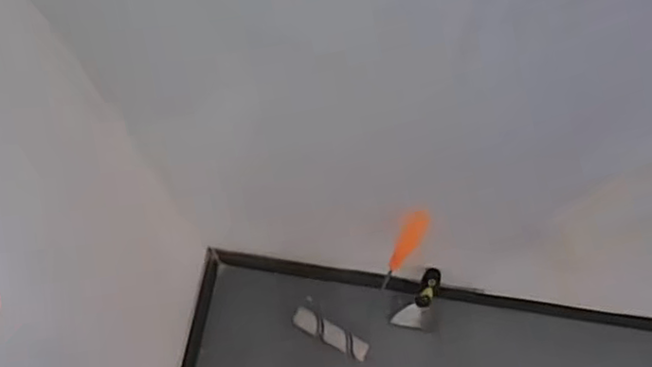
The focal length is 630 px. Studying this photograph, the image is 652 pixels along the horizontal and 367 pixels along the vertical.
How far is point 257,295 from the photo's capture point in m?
1.24

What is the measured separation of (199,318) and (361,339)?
315 millimetres

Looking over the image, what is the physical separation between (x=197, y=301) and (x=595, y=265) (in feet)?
2.40

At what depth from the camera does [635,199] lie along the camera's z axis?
0.67 meters

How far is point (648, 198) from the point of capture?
2.159 feet

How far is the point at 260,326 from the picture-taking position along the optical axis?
123.8cm

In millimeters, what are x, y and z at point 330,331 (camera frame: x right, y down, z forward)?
(8, 290, 1240)

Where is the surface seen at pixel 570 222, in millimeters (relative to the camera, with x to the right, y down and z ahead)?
(286, 46, 741)

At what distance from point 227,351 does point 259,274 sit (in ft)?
0.52

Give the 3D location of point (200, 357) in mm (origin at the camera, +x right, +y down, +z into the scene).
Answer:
(-243, 336, 1224)

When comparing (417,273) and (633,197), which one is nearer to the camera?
(633,197)

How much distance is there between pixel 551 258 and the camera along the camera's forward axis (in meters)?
0.81

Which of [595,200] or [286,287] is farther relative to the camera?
[286,287]

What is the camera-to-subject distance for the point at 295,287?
1247 mm

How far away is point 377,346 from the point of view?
122.7 cm

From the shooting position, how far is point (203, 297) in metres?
1.22

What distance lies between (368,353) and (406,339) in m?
0.08

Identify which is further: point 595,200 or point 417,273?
point 417,273

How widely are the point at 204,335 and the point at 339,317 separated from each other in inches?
10.43

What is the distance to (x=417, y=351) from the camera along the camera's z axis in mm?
1206

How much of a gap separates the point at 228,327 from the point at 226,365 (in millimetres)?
71
